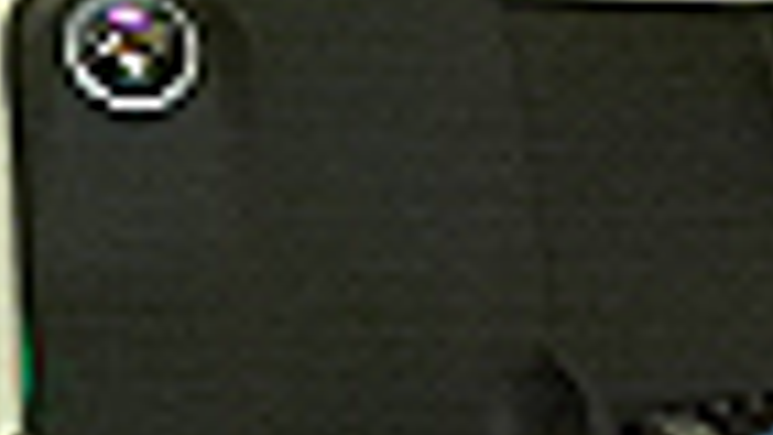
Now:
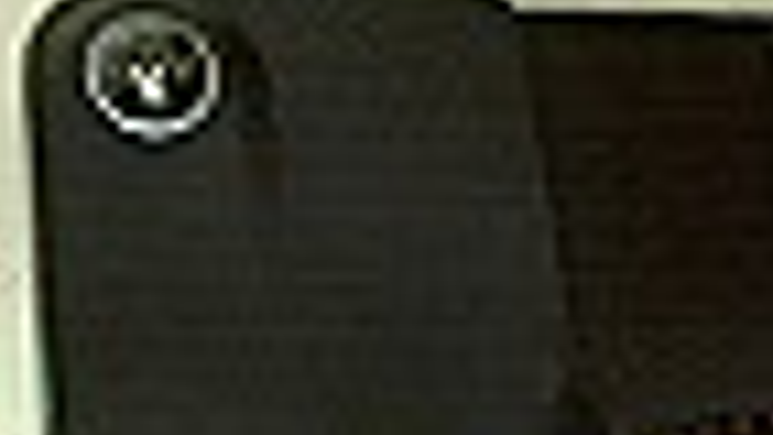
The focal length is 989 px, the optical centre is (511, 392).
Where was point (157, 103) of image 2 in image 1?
[135, 80]
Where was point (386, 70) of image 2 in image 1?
[367, 49]
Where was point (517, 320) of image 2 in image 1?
[497, 302]
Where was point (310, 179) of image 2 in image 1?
[290, 158]
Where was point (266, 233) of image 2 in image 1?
[246, 212]
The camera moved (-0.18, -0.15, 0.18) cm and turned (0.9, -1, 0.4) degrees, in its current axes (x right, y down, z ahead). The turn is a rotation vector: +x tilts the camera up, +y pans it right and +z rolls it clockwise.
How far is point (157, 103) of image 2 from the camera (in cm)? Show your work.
Same point in image 1: (135, 80)
Lens distortion: small
Without the rotation = (135, 80) rotated by (-0.9, 1, -0.4) degrees = (154, 101)
Disparity in x = 154 − 157 = -3 px, too small to triangulate
Estimated depth ≈ 41.8 cm
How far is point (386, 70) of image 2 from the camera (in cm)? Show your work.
Same point in image 1: (367, 49)
Lens distortion: small
Without the rotation = (367, 49) rotated by (-0.9, 1, -0.4) degrees = (383, 68)
Disparity in x = 383 − 386 = -3 px, too small to triangulate
Estimated depth ≈ 45.3 cm
